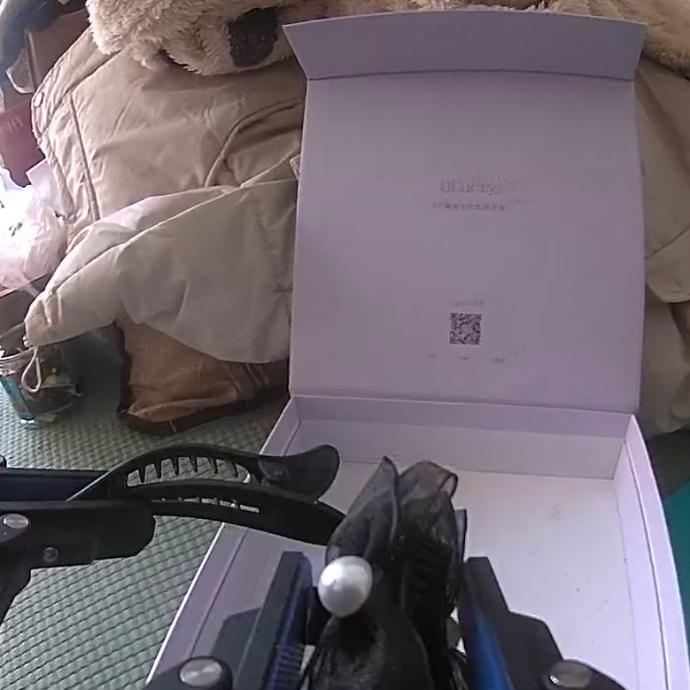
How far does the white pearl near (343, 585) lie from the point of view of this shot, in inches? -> Roughly 3.7 in.
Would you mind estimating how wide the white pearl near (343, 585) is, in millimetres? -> I'd say 10 mm.
